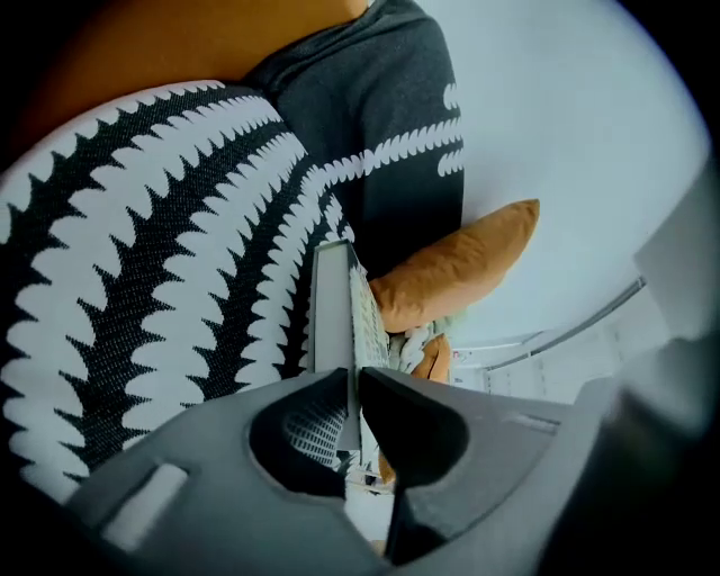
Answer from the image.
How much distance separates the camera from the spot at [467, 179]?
roughly 13.9 inches
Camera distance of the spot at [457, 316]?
roughly 26.0 inches
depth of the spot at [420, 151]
roughly 10.0 inches
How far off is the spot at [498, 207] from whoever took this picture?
roughly 15.7 inches
